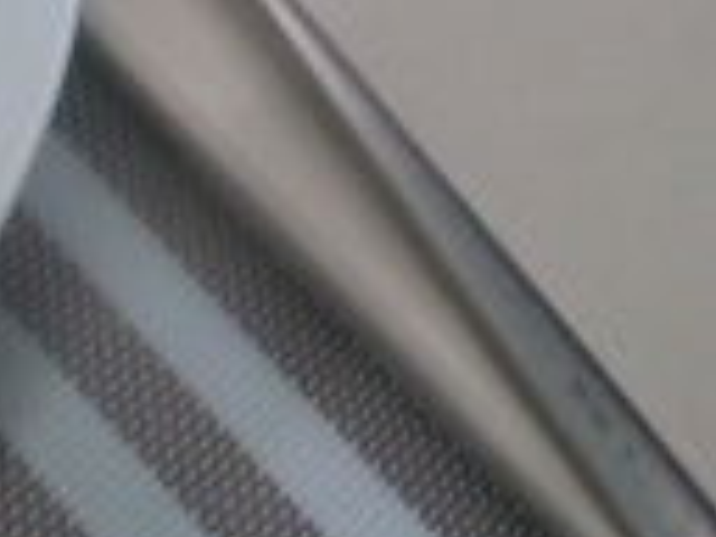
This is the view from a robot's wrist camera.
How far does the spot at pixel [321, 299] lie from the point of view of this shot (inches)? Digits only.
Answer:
6.8
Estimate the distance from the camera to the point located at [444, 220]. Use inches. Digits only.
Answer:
7.0
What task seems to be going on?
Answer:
Possibly setting or clearing a table
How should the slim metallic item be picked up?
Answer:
Grip it across its narrow width
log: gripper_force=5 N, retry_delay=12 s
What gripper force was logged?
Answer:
5 N
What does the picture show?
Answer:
A blurry close-up shows a striped woven mat, a slim grey metallic piece with small dark marks, a pale curved edge in the corner and a plain beige surface.
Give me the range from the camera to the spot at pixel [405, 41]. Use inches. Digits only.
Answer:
7.5
